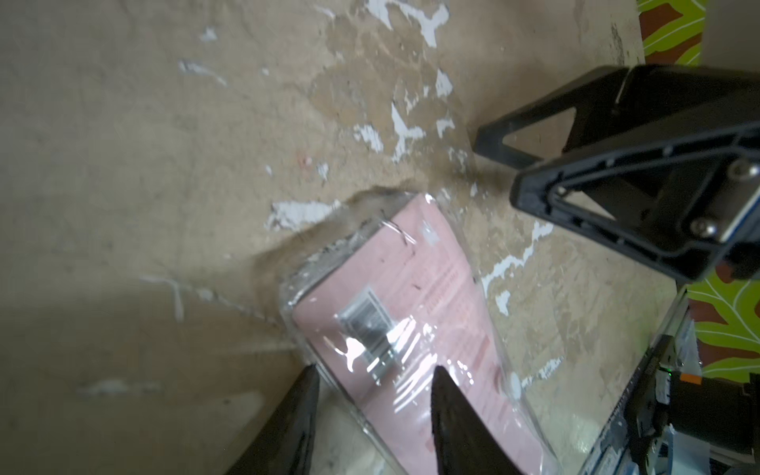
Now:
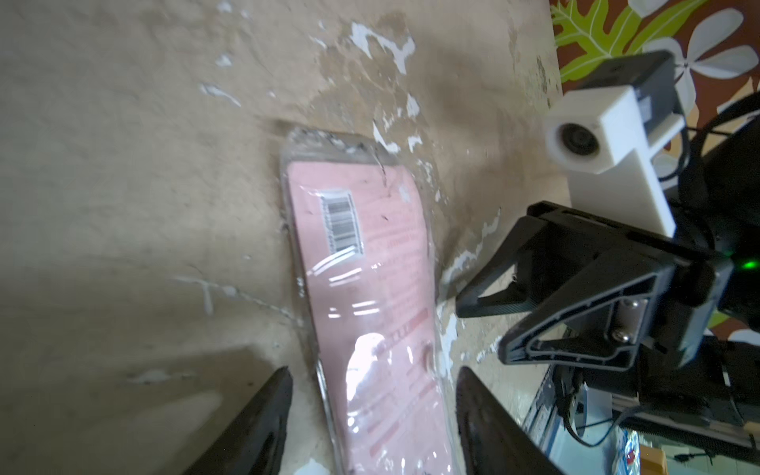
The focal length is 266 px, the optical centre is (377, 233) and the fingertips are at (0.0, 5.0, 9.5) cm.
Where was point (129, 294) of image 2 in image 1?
[84, 293]
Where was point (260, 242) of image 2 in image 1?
[244, 239]
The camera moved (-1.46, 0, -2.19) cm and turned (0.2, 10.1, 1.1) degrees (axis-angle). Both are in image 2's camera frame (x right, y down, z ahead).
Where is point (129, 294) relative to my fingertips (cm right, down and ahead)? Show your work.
In image 1: (84, 293)
Lens distortion: small
Without the rotation = (84, 293) rotated by (-0.2, -10.1, -1.1) degrees = (-45, 318)
Shift in x = -45 − 129 = -174 px
Pixels from centre = -45 − 377 = -422 px
Depth = (focal length × move right − pixels from centre × move ahead) ÷ shift = (266 × (-1.46) − (-422) × (-2.19)) ÷ (-174) = (-388.36 − 924.18) ÷ (-174) = -1312.54 ÷ (-174) = 7.5 cm
Right of the camera = (x − centre x) × depth ÷ focal length = (129 − 377) × 7.5 ÷ 266 = -7.0 cm
Down from the camera = (y − centre y) × depth ÷ focal length = (294 − 233) × 7.5 ÷ 266 = 1.7 cm
From the fingertips = (right, down, depth) − fingertips = (-7.0, 1.7, 7.5) − (0.0, 5.0, 9.5) = (-7.0, -3.3, -2.0) cm
Between the fingers? no
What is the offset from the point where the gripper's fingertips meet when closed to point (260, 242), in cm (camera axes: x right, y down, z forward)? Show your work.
In image 1: (244, 239)
Lens distortion: small
Without the rotation = (244, 239) rotated by (-0.2, -10.1, -1.1) degrees = (179, 244)
Shift in x = 179 − 260 = -81 px
Pixels from centre = 179 − 377 = -198 px
Depth = (focal length × move right − pixels from centre × move ahead) ÷ shift = (266 × (-1.46) − (-198) × (-2.19)) ÷ (-81) = (-388.36 − 433.62) ÷ (-81) = -821.98 ÷ (-81) = 10.1 cm
Right of the camera = (x − centre x) × depth ÷ focal length = (260 − 377) × 10.1 ÷ 266 = -4.4 cm
Down from the camera = (y − centre y) × depth ÷ focal length = (242 − 233) × 10.1 ÷ 266 = 0.3 cm
From the fingertips = (right, down, depth) − fingertips = (-4.4, 0.3, 10.1) − (0.0, 5.0, 9.5) = (-4.4, -4.7, 0.6) cm
Between the fingers? no
